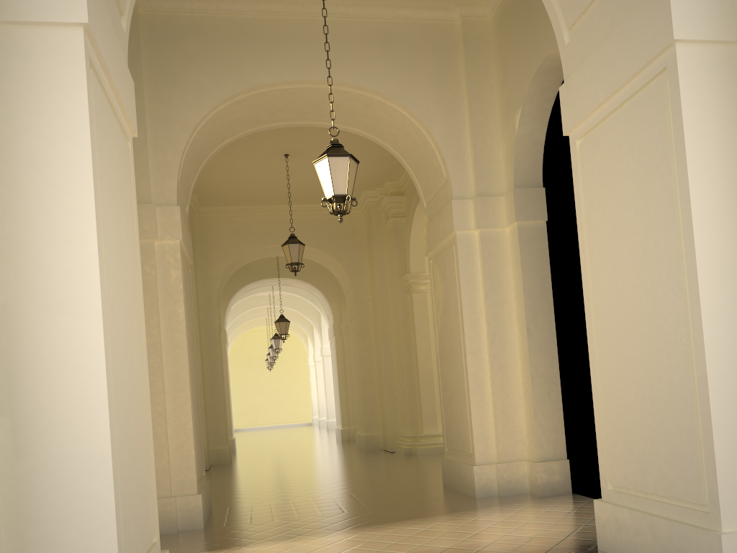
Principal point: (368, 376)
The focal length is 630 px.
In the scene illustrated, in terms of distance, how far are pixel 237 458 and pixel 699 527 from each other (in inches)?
591

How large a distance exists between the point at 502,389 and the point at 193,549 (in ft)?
14.3

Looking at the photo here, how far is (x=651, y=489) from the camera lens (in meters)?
4.66

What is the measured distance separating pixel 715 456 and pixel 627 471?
996 millimetres

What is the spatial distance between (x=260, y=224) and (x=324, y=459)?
6.34 m

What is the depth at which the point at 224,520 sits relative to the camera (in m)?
8.18

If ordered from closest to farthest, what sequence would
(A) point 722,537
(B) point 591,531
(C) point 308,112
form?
1. (A) point 722,537
2. (B) point 591,531
3. (C) point 308,112

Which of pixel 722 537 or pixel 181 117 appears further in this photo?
pixel 181 117

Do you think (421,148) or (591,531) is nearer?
(591,531)

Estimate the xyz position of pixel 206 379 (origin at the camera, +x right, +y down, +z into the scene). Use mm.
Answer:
(-4124, 51, 16089)

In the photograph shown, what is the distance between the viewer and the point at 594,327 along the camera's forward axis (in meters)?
5.30

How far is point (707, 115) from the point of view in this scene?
4.09m

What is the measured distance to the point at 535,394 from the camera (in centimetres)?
817

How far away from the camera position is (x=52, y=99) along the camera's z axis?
11.1 ft

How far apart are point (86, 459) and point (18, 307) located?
87cm

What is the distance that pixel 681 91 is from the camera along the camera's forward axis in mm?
4063

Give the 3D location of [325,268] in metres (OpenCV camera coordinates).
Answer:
(-1.45, -3.66, 21.33)

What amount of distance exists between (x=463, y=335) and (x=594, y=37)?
415 cm

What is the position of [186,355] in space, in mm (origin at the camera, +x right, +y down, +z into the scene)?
(-2256, -269, 7793)

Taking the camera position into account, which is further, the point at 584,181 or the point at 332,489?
the point at 332,489

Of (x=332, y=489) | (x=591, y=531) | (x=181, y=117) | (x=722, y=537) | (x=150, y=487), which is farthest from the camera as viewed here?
(x=332, y=489)

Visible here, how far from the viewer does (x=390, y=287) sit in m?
15.9

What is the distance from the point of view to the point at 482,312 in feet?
27.9
